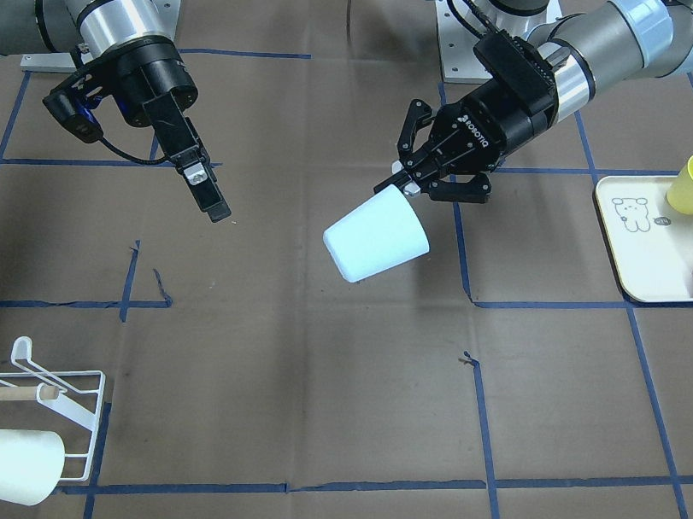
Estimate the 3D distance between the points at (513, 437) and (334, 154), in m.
0.504
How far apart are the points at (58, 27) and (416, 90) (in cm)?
59.8
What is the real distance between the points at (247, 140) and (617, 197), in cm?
61.3
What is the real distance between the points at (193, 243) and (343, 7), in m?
0.555
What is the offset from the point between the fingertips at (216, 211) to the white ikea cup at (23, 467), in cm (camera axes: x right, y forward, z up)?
-20.5, 3.3, -26.1
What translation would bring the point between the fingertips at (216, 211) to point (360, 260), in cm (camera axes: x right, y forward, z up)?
13.8, -1.9, -4.6
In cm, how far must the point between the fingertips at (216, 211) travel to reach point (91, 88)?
16.7
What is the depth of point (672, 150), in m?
1.020
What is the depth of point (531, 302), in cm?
87.1
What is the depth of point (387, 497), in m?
0.733
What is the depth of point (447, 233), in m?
0.931
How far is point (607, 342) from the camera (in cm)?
84.5
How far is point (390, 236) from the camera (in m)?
0.555
